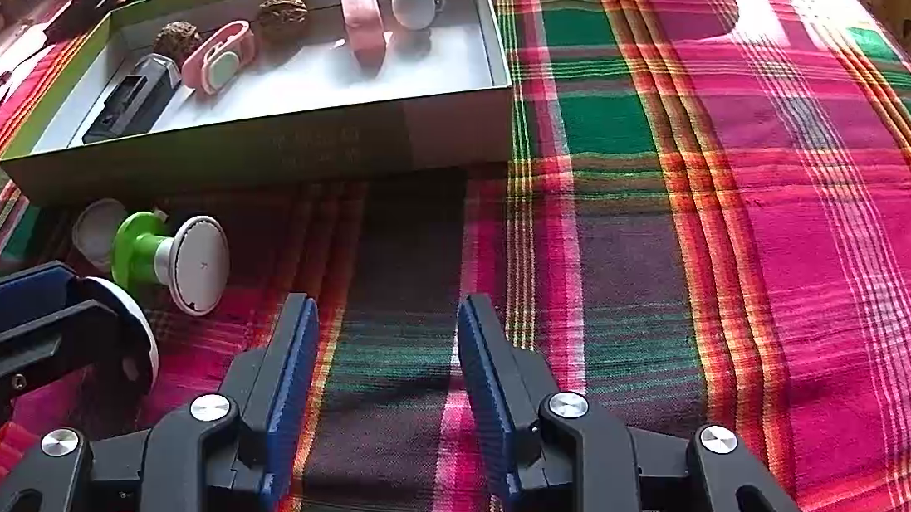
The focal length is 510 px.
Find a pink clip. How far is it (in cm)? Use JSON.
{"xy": [231, 46], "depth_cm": 25.9}
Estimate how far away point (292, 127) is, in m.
0.18
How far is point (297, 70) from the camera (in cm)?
25.8
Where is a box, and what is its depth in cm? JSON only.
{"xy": [305, 114], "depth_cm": 17.6}
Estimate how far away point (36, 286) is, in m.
0.15
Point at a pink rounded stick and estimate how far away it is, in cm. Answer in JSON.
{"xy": [365, 35], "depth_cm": 24.5}
